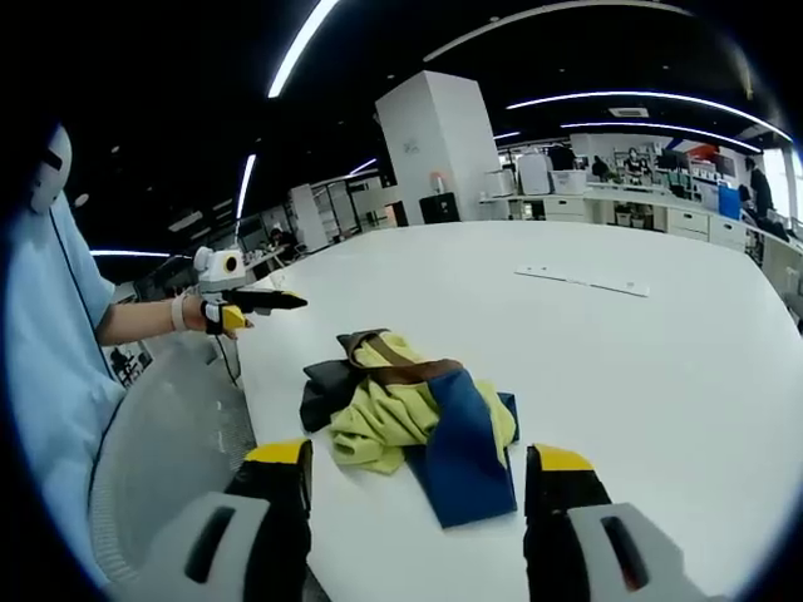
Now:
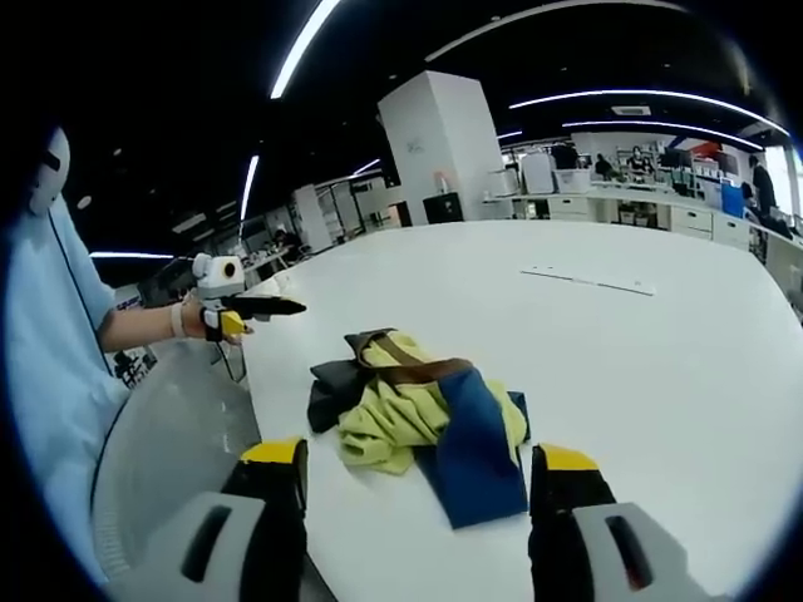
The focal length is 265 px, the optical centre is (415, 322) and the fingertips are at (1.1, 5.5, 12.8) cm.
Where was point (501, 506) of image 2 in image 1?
[489, 506]
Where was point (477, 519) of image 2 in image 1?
[466, 519]
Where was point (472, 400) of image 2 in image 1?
[461, 401]
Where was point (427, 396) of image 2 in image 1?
[416, 397]
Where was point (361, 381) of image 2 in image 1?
[353, 382]
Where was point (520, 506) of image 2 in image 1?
[508, 506]
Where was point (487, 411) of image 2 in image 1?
[475, 412]
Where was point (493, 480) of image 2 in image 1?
[481, 481]
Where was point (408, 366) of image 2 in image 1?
[399, 367]
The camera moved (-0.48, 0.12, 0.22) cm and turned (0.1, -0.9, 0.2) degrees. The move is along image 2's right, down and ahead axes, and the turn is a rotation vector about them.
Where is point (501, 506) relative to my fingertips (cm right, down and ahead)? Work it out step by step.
In image 1: (489, 506)
Lens distortion: too large to triangulate
Depth ≈ 14.6 cm
Right of the camera ≈ 6.0 cm
Down from the camera ≈ 12.8 cm
From the fingertips = (right, down, depth) - fingertips = (6.0, 12.8, 14.6) - (1.1, 5.5, 12.8) = (4.9, 7.3, 1.8) cm
Is that point where the fingertips would close? no
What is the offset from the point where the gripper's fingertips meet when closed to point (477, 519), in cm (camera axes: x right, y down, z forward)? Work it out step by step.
In image 1: (466, 519)
Lens distortion: too large to triangulate
Depth ≈ 14.7 cm
Right of the camera ≈ 4.4 cm
Down from the camera ≈ 14.1 cm
From the fingertips = (right, down, depth) - fingertips = (4.4, 14.1, 14.7) - (1.1, 5.5, 12.8) = (3.3, 8.6, 1.9) cm
Is that point where the fingertips would close? no
